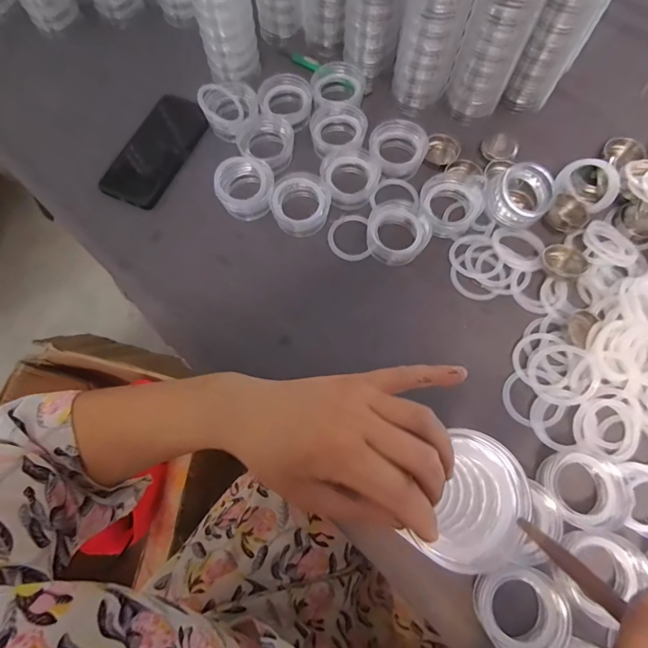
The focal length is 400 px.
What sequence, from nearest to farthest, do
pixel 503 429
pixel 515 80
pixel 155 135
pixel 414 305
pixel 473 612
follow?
pixel 473 612 < pixel 503 429 < pixel 414 305 < pixel 515 80 < pixel 155 135

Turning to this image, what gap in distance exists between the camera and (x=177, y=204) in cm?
47.7

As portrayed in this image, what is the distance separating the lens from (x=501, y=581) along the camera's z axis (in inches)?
13.22

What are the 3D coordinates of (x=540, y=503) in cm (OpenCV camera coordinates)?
(19.1, 15.8, 35.5)

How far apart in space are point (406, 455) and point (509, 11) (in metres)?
0.467

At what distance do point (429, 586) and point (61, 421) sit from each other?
1.067ft

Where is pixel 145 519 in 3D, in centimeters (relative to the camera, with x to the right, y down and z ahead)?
(-36.4, 39.9, 78.8)

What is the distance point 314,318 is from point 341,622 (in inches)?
14.67

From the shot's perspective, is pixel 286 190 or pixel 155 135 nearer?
pixel 286 190

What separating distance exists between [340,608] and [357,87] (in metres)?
0.652

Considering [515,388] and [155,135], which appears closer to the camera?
[515,388]

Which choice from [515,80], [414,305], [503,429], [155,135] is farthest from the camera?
[155,135]

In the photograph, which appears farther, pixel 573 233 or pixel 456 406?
pixel 573 233

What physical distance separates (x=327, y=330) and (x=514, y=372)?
0.644 ft

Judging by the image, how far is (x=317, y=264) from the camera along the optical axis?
0.459 meters

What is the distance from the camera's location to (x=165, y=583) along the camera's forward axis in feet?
1.437

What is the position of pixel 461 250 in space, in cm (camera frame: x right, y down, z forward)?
(15.6, -8.4, 46.2)

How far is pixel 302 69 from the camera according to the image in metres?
0.588

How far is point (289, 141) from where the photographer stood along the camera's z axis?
49.0cm

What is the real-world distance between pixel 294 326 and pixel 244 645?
288 mm

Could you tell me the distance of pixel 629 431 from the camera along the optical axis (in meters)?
0.396

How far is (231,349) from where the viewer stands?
1.357ft

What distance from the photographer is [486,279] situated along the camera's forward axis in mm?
449
